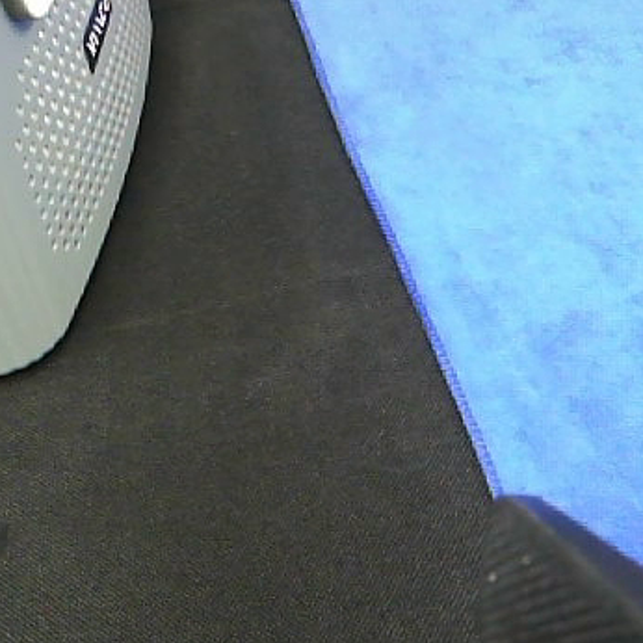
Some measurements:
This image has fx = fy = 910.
Horizontally, the towel at (573, 181) is offset from the gripper to the right.
The axial distance from the jaws to the towel at (573, 181) is 38.0 centimeters.
